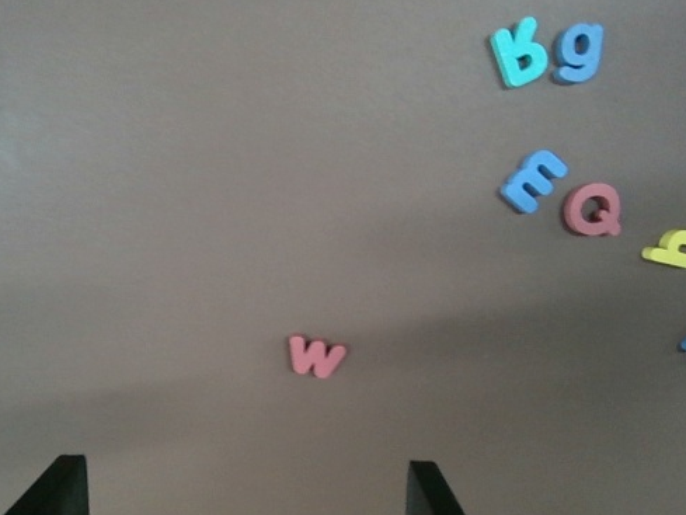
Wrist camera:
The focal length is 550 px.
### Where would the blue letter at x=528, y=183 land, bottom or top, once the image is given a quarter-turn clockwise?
Bottom.

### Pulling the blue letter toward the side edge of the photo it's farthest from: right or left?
Left.

